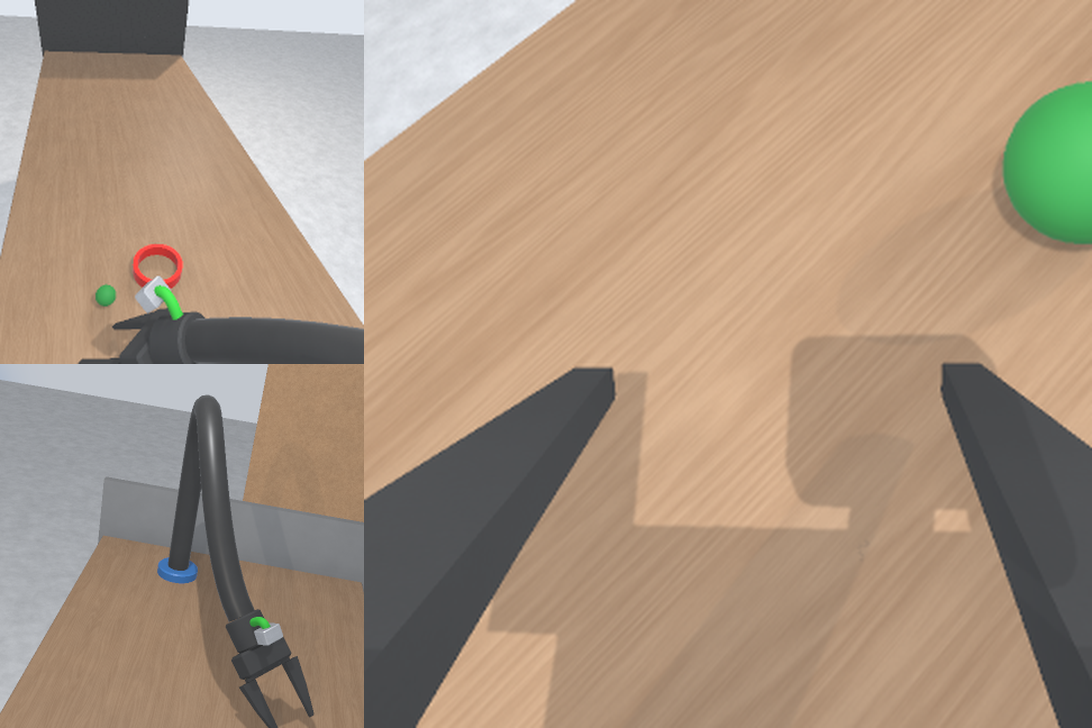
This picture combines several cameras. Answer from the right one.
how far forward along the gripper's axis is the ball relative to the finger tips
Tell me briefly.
Close to 0.8 centimeters.
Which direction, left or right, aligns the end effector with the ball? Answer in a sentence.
Pretty sure it's right.
